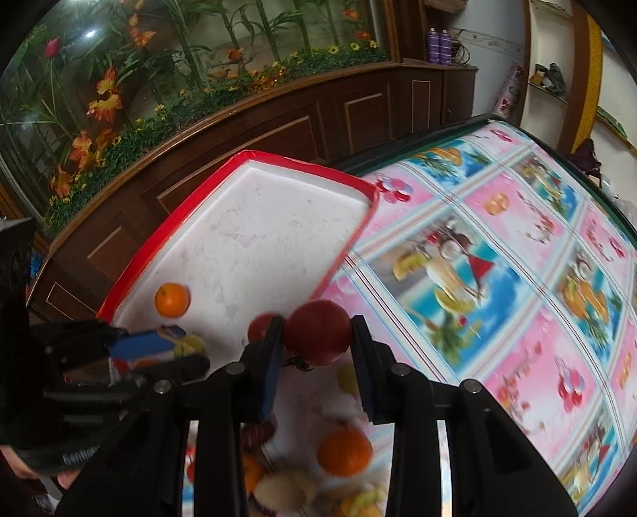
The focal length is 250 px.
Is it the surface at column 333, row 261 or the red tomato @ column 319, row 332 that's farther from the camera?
surface at column 333, row 261
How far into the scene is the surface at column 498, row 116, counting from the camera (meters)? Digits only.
0.354
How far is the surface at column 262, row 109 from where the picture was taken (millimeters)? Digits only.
736
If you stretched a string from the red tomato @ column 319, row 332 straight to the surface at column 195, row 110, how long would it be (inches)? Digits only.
34.9
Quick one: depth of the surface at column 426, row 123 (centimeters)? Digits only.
108.7
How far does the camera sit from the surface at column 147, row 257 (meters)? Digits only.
0.237
